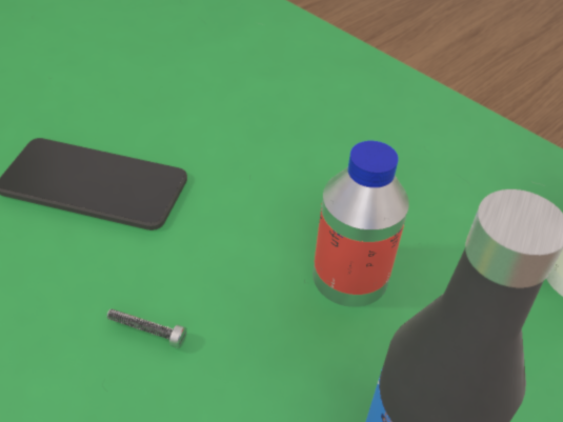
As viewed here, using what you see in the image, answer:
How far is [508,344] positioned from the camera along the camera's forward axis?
0.250 metres

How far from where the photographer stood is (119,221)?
0.520 m

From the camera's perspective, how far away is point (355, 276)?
452 millimetres

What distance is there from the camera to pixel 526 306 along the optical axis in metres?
0.234

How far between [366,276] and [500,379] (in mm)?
199

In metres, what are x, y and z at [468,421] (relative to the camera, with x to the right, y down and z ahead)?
(0.075, 0.085, 0.264)

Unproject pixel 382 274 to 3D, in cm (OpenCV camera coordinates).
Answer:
(7.0, 4.4, 45.8)

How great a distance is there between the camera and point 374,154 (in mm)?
413

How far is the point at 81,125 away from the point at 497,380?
0.463 meters

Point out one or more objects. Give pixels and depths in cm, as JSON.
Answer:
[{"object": "bottle", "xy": [456, 372], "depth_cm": 25.5}, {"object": "phone", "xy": [94, 183], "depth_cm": 54.2}]

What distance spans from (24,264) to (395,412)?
1.047 ft

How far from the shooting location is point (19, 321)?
0.455m

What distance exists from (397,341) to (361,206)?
0.142m

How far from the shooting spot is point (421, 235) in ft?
1.738

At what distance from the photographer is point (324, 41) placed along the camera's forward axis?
2.373 ft
